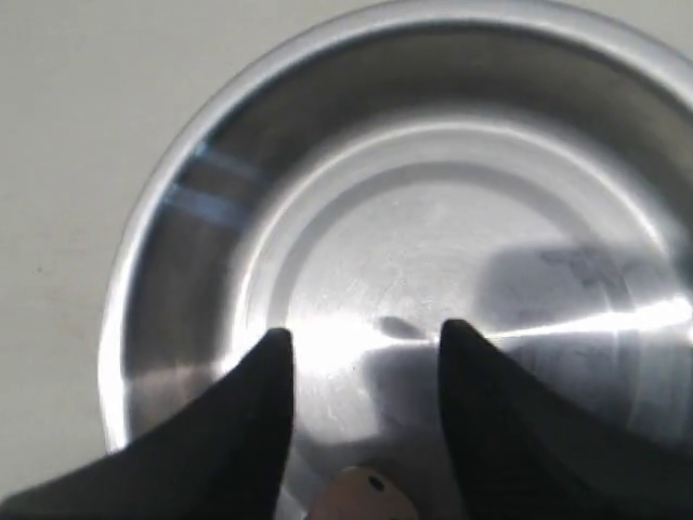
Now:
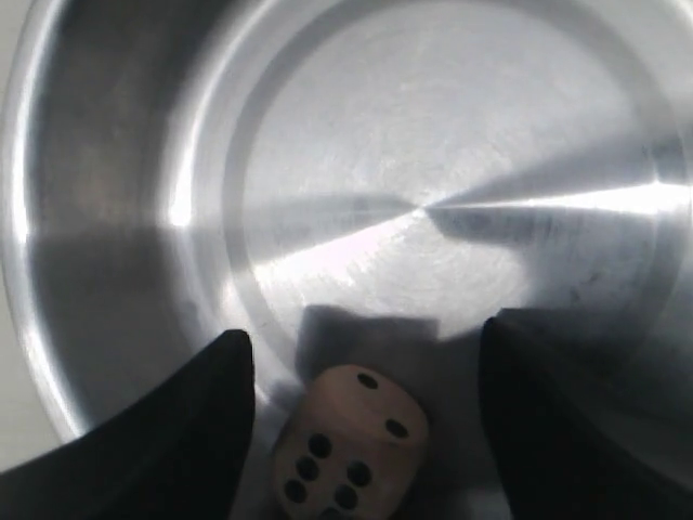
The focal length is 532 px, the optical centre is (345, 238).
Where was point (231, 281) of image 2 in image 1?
hidden
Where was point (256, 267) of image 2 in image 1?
hidden
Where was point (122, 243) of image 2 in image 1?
[186, 355]
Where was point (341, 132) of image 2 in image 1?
[370, 274]
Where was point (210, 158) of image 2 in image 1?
[261, 286]
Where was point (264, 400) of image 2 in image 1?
[292, 500]
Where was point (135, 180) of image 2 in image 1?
[201, 302]
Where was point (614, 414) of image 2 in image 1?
on the gripper
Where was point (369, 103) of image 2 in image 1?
[394, 253]
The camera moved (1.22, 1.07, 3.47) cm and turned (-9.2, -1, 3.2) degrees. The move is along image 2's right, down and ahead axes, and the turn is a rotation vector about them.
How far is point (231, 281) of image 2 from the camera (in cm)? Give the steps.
In image 1: hidden, so can't triangulate
Estimated depth ≈ 14.9 cm
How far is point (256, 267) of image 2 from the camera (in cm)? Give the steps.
In image 1: hidden, so can't triangulate
Estimated depth ≈ 14.7 cm
